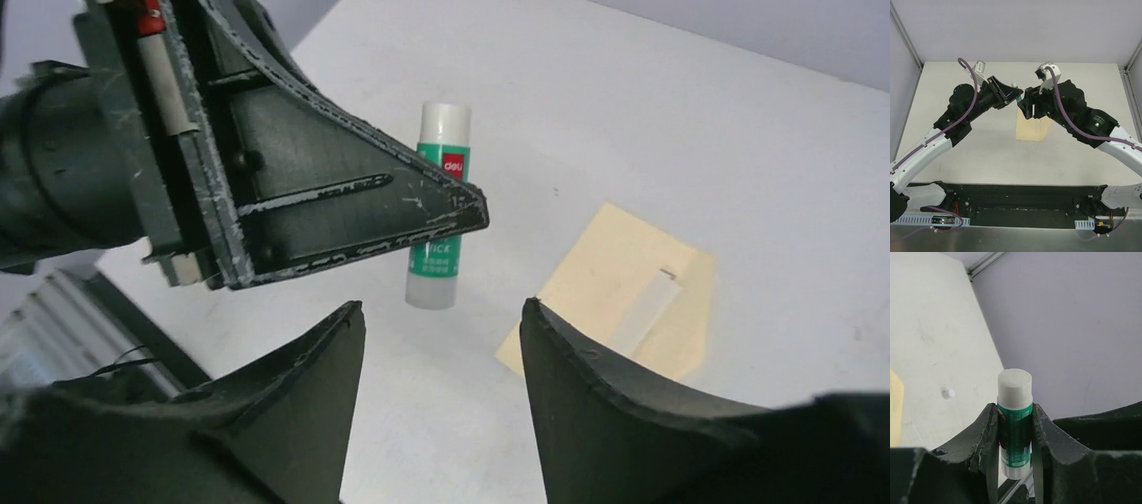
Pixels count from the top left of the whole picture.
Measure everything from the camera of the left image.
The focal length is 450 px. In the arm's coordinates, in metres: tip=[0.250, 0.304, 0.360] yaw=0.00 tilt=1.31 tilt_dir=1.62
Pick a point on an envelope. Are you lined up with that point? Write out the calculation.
Envelope: pixel (620, 285)
Spot straight below the gripper: (514, 411)
Gap right in the picture ≈ 0.121 m
Gap up in the picture ≈ 0.125 m
Picture right, in the arm's axes = (cos(yaw), sin(yaw)) = (cos(0.00), sin(0.00)) = (1.000, 0.000)
Picture up, in the arm's axes = (-sin(yaw), cos(yaw)) = (0.000, 1.000)
Move = gap right * picture right + gap up * picture up = 0.121 * (1.000, 0.000) + 0.125 * (0.000, 1.000) = (0.121, 0.125) m
New position = tip + move = (0.250, 0.304) + (0.121, 0.125) = (0.371, 0.429) m
Distance to move = sqrt(0.121^2 + 0.125^2) = 0.174 m
Lined up (within 0.02 m)? 0.174 >= 0.02, so no
